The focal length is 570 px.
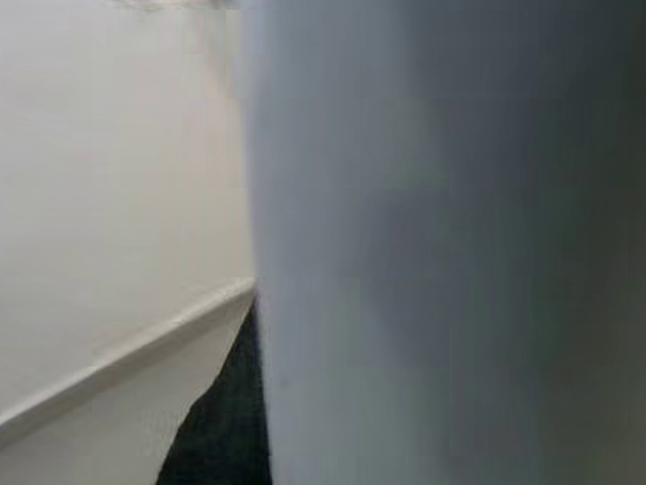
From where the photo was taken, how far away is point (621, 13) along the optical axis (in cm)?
3.7

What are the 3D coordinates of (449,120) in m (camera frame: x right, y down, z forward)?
(0.010, -0.009, 0.043)

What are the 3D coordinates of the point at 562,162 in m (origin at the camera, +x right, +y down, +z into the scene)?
(0.018, -0.006, 0.041)

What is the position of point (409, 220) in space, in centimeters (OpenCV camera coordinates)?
(0.7, -0.2, 4.6)

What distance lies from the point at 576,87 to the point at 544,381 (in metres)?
0.02

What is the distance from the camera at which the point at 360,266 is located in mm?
50

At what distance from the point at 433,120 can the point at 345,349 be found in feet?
0.07

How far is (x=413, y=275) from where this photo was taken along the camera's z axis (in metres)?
0.05

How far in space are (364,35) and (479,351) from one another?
0.03m

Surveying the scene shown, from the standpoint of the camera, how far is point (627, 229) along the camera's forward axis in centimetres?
4.2

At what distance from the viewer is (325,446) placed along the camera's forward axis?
0.196 feet

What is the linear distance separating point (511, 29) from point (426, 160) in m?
0.01

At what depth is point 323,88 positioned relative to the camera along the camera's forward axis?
47 mm

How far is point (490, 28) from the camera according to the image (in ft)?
0.13

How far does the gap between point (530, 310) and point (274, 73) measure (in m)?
0.03

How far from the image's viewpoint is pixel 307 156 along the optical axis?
0.05 m

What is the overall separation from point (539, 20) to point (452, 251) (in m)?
0.02

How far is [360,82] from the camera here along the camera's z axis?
0.148 ft
